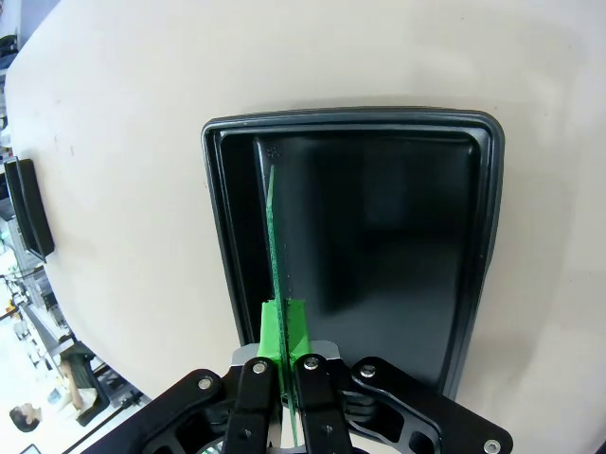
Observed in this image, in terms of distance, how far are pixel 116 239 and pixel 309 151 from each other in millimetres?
259

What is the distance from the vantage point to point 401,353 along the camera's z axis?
190 millimetres

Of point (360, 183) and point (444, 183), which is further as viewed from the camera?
point (360, 183)

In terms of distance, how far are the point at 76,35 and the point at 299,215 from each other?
30.7 centimetres

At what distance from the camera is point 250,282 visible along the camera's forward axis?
20.2cm

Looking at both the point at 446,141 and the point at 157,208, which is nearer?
the point at 446,141

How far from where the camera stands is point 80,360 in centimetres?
227.0

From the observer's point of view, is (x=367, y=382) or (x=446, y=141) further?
(x=446, y=141)

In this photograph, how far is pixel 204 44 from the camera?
183 millimetres

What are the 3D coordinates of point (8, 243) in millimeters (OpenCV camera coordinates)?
(-1844, 65, 1579)

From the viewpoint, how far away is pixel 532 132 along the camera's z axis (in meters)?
0.117

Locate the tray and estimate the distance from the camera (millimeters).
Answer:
(488, 209), 114 millimeters

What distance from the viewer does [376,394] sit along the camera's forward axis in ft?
0.305

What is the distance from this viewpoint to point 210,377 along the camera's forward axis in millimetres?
99

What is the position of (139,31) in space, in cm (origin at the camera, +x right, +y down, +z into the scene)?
(-12.4, -15.2, 20.7)

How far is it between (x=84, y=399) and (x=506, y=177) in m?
3.184

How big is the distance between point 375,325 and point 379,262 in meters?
0.042

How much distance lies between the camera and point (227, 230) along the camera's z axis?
187 mm
